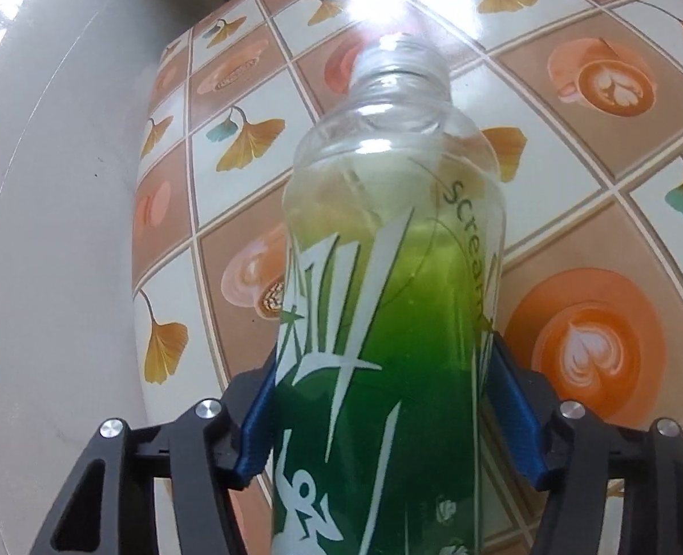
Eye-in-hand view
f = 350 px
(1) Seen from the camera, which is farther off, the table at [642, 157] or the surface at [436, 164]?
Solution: table at [642, 157]
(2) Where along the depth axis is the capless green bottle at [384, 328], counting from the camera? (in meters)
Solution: 0.070
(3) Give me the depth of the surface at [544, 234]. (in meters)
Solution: 0.117
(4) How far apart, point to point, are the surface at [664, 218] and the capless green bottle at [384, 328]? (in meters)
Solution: 0.125
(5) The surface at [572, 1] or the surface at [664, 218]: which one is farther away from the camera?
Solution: surface at [572, 1]
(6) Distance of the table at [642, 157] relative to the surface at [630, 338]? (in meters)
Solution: 0.079
